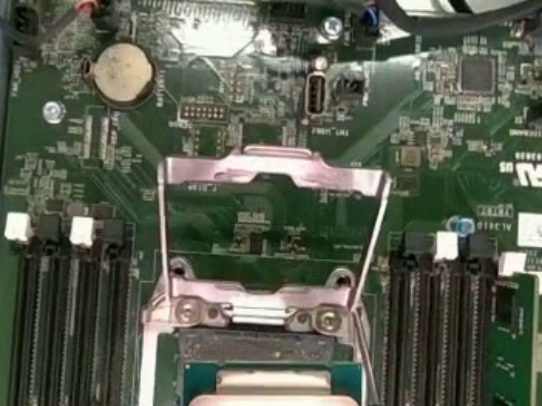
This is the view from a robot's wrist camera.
What is the distance between the surface at 260,155 and the surface at 450,388, measured point to point in m? Digits only. -> 0.110
What is the distance between the surface at 487,47 and the surface at 36,94, measured point to point in m? Digits only. -> 0.158
What is the distance between the surface at 212,235 and the surface at 508,136, measured point to point in m? Digits only. -> 0.108
